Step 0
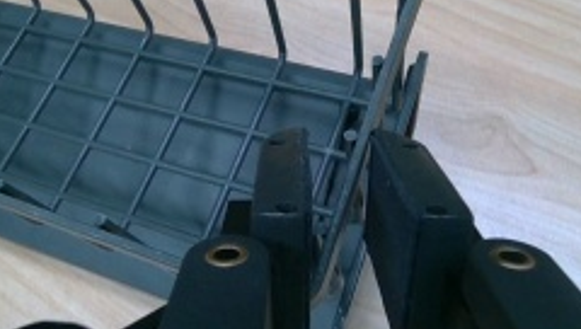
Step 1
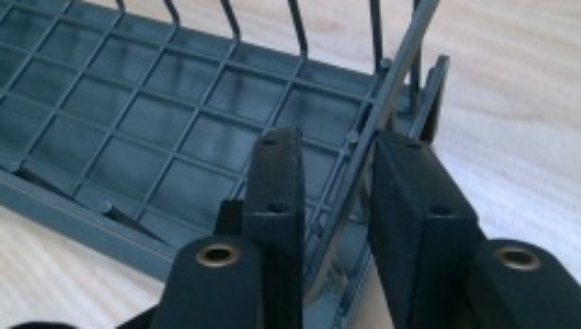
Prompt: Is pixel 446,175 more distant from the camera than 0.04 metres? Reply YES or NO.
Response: YES

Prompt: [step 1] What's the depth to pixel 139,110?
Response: 0.218 metres

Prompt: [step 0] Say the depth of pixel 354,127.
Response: 0.196 metres

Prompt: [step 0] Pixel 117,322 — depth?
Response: 0.200 metres

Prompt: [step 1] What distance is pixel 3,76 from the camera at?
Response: 0.235 metres

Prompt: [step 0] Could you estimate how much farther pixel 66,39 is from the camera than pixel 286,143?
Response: 0.127 metres

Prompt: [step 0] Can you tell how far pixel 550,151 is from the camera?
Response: 0.201 metres

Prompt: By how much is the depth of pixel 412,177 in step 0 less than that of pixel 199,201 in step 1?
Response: 0.111 metres

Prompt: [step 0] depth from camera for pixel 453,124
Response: 0.212 metres

